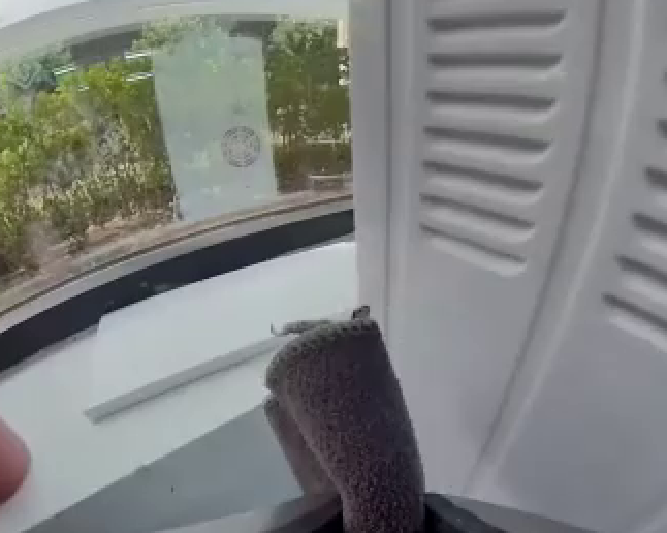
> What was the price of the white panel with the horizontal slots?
The price of the panel cannot be determined from the photo.
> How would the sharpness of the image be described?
Somewhat soft and blurry
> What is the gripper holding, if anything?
A folded grey cloth
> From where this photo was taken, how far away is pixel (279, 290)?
42 centimeters
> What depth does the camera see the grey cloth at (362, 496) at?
7 centimeters
